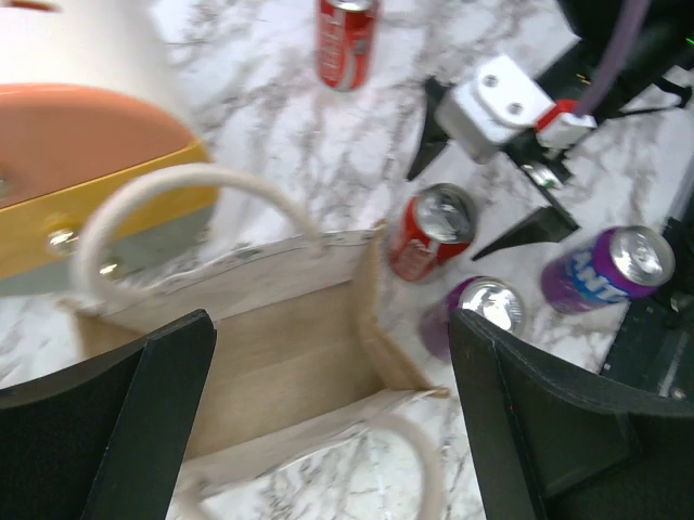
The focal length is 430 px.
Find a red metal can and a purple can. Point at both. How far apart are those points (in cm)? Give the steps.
Red metal can: pixel (437, 228), depth ≈ 34.5 cm
Purple can: pixel (620, 265), depth ≈ 35.0 cm
Difference across the image ≈ 15.7 cm
Depth difference = 35.0 - 34.5 = 0.5 cm
Total distance = √(difference across the image² + depth difference²) = √(15.7² + 0.5²) = 15.7 cm
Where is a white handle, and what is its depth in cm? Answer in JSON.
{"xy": [104, 221], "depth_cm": 19.1}
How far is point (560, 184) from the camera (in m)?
0.26
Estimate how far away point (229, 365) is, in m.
0.41
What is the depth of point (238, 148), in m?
0.48
